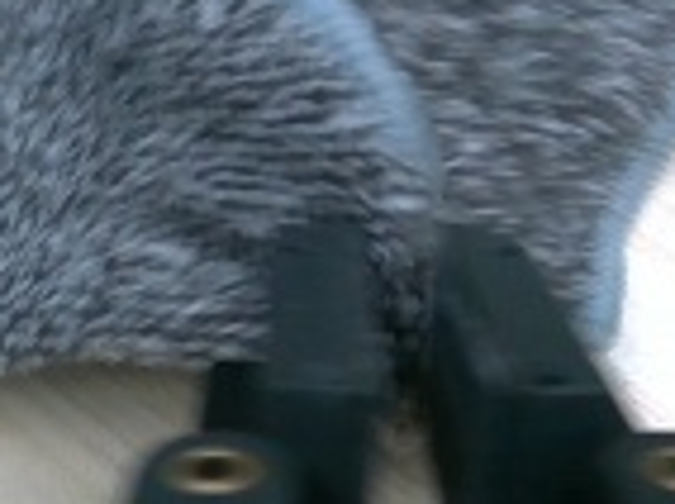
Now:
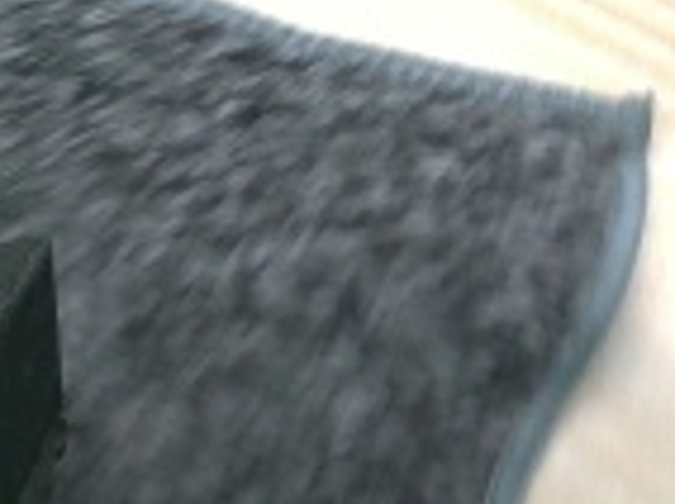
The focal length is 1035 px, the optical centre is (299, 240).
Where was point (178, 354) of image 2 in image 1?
hidden
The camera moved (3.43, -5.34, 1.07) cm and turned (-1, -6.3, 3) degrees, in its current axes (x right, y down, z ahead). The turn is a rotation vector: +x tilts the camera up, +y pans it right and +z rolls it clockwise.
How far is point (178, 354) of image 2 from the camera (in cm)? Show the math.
In image 1: hidden, so can't triangulate
Depth by eye ≈ 15.9 cm
